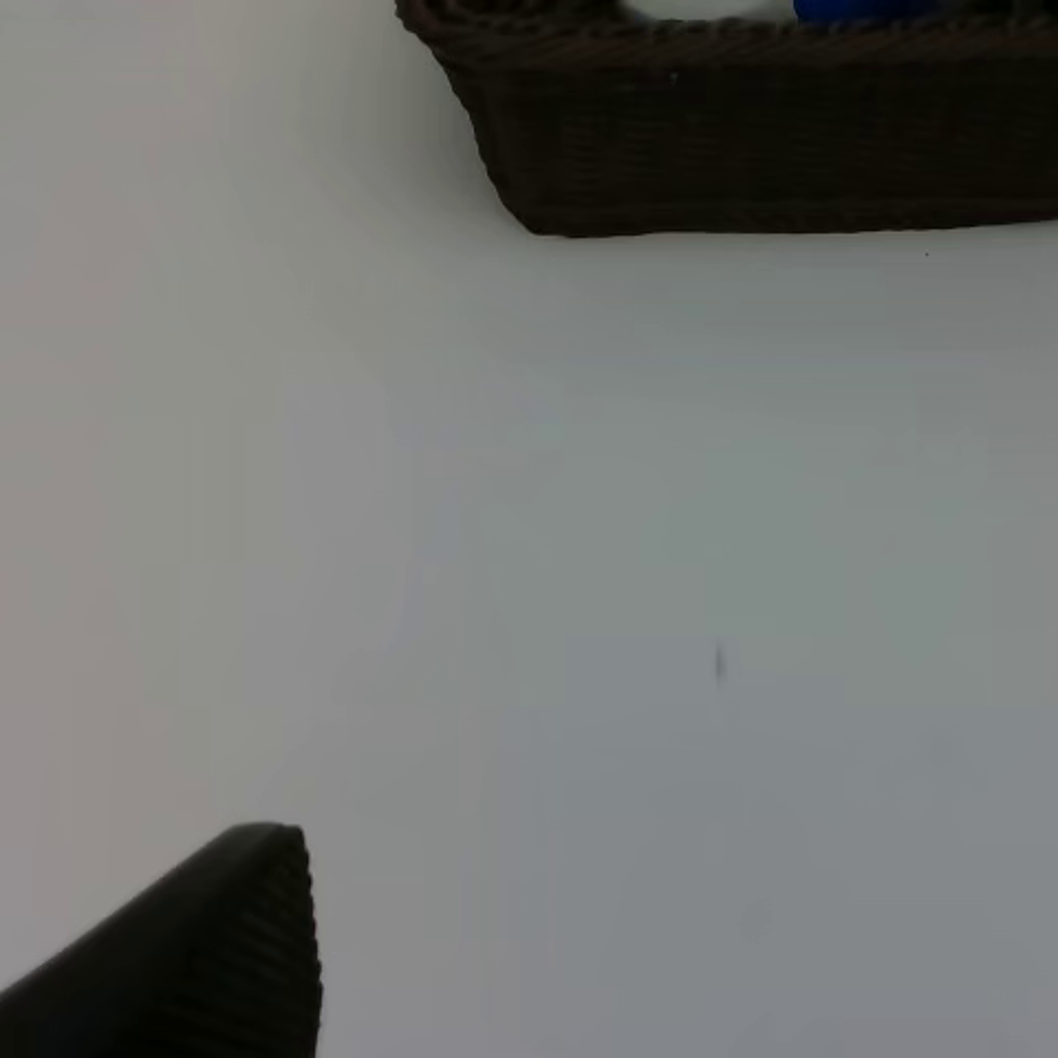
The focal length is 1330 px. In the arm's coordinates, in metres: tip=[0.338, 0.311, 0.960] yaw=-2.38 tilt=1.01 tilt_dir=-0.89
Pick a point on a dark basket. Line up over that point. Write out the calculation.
Dark basket: at (816, 146)
Where the gripper would land: below the image
Error right in the image ≈ 0.062 m
Error up in the image ≈ 0.359 m
Image right, in the arm's axes = (cos(yaw), sin(yaw)) = (cos(-2.38), sin(-2.38)) = (-0.724, -0.690)
Image up, in the arm's axes = (-sin(yaw), cos(yaw)) = (0.690, -0.724)
Move = error right * image right + error up * image up = 0.062 * (-0.724, -0.690) + 0.359 * (0.690, -0.724) = (0.203, -0.303) m
Goal = tip + move = (0.338, 0.311) + (0.203, -0.303) = (0.541, 0.008) m
Distance to move = sqrt(0.203^2 + (-0.303)^2) = 0.365 m
Lined up to begin with (within 0.02 m)? 0.365 >= 0.02, so no
